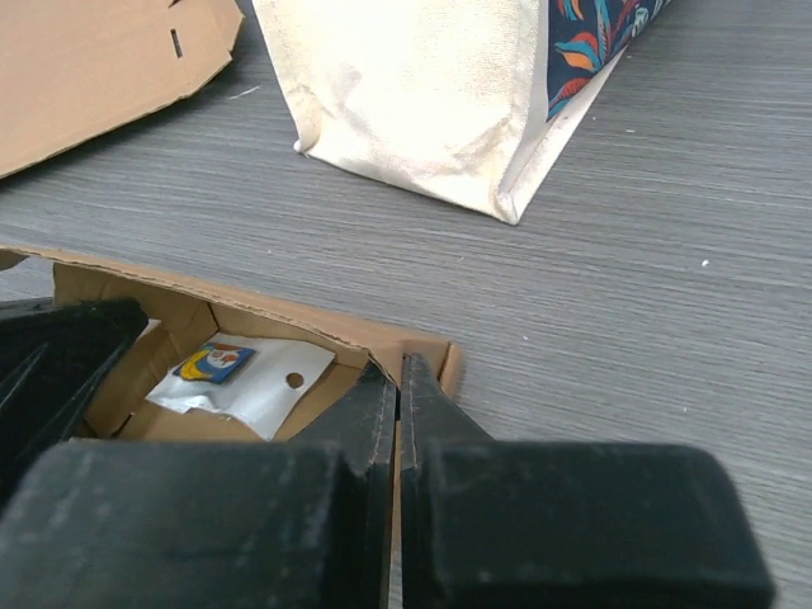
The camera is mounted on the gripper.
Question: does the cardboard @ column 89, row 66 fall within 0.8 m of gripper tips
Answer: Yes

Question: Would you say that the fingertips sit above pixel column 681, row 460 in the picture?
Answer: Yes.

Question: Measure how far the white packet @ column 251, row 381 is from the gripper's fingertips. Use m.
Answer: Looks like 0.093 m.

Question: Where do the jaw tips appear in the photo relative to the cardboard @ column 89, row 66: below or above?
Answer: In the photo, the jaw tips are below the cardboard @ column 89, row 66.

